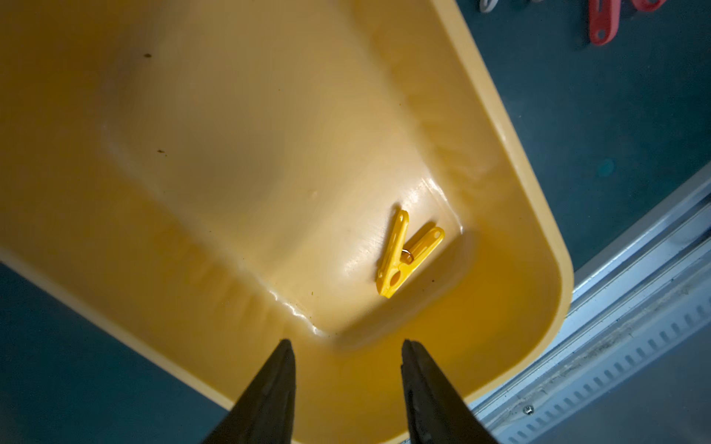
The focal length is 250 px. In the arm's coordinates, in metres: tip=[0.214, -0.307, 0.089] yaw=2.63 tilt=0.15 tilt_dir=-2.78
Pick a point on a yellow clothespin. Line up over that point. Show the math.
Yellow clothespin: at (401, 262)
Spot straight below the gripper: (342, 256)
Gap right in the picture ≈ 0.037 m
Gap up in the picture ≈ -0.001 m
Picture right, in the arm's axes = (cos(yaw), sin(yaw)) = (cos(2.63), sin(2.63)) = (-0.872, 0.490)
Picture up, in the arm's axes = (-sin(yaw), cos(yaw)) = (-0.490, -0.872)
Move = gap right × picture right + gap up × picture up = 0.037 × (-0.872, 0.490) + (-0.001) × (-0.490, -0.872) = (-0.032, 0.019) m
New position = tip + move = (0.214, -0.307) + (-0.032, 0.019) = (0.182, -0.288) m
Length of the move = √((-0.032)² + 0.019²) = 0.037 m
Lined up before the move (within 0.02 m)? 0.037 ≥ 0.02, so no
